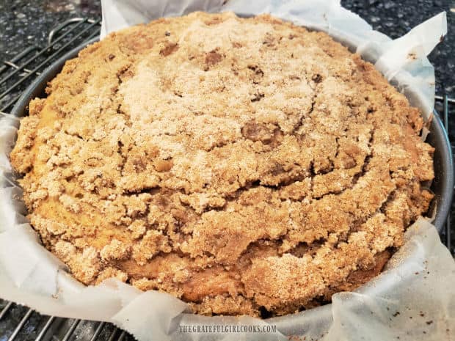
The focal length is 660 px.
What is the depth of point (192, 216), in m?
0.320
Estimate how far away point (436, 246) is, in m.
0.319
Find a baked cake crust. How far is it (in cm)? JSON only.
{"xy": [224, 165], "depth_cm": 32.9}
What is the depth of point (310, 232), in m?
0.315
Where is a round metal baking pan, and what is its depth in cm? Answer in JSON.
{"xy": [433, 137], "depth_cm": 37.6}
